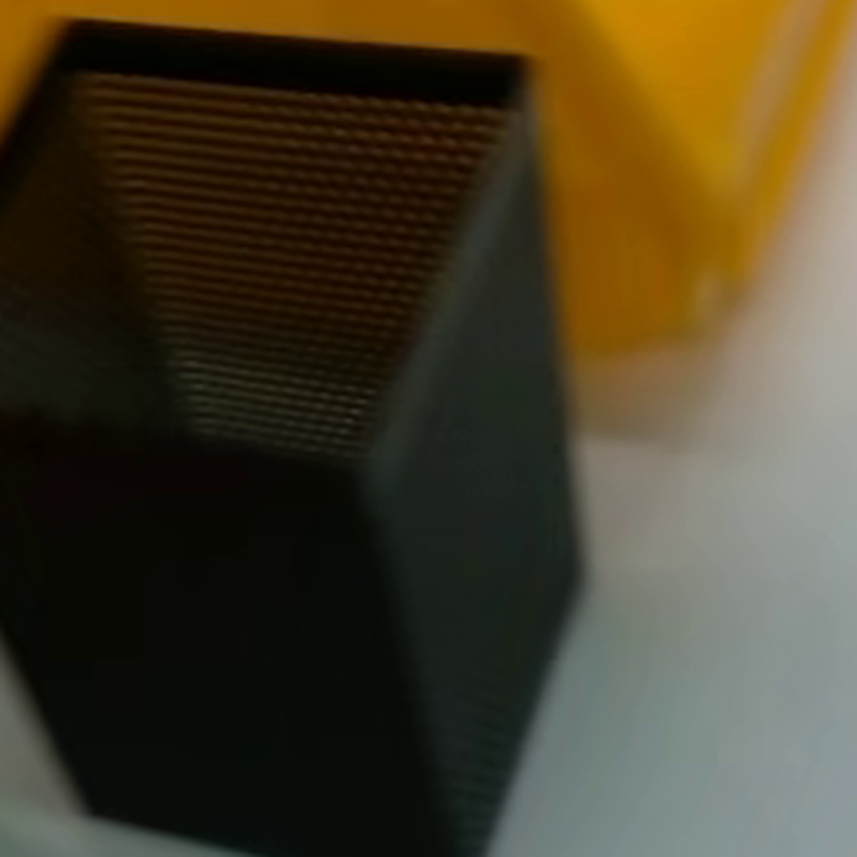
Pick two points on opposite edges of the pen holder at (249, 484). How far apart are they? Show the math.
Real size: about 12.8 cm
Edge pixels: (192, 838), (256, 35)
Size in the image = sqrt((256 - 192)^2 + (838 - 35)^2) = 806 px
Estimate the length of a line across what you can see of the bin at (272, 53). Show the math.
Real size: about 13.0 cm
Edge pixels: (193, 841), (256, 32)
Size in the image = sqrt((256 - 193)^2 + (841 - 32)^2) = 811 px
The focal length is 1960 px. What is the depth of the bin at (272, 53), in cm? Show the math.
Distance from the camera = focal length * real size / size in the image = 1960 * 13.0 / 811 = 31.4 cm
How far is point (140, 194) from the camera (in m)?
0.31
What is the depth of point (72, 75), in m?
0.30
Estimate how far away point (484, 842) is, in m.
0.32
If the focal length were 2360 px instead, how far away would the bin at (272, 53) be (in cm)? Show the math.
Distance from the camera = focal length * real size / size in the image = 2360 * 13.0 / 811 = 37.8 cm
